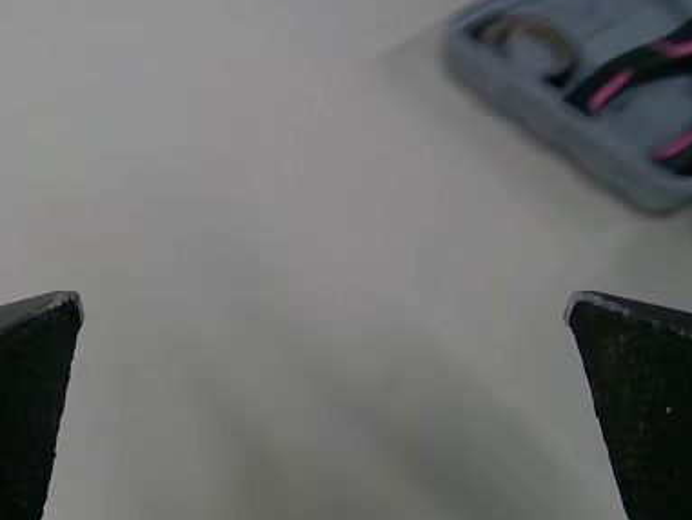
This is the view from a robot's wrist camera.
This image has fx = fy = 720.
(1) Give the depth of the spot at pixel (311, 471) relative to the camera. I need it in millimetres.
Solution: 196 mm
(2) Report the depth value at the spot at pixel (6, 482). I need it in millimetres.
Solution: 70 mm
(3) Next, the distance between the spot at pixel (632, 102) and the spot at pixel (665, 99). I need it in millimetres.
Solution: 15 mm
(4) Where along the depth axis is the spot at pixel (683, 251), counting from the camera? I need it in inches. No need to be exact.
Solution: 10 in
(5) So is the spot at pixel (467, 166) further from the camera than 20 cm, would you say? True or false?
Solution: True
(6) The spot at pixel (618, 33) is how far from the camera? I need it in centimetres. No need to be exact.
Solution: 32 cm
